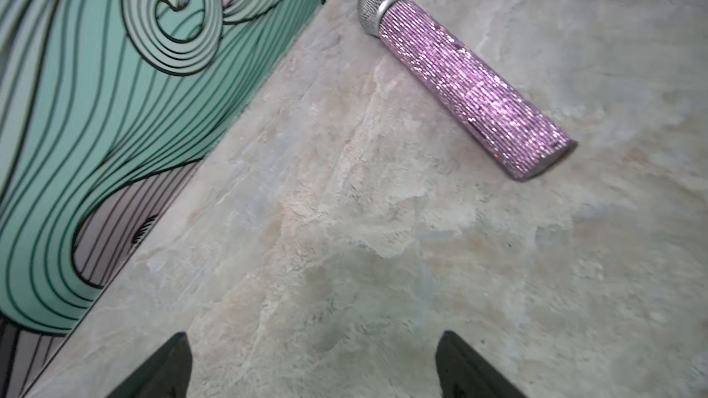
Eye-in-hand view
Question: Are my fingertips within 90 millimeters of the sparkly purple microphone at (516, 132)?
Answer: no

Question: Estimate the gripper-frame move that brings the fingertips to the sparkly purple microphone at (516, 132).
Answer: right: 133 millimeters, up: 35 millimeters, forward: 111 millimeters

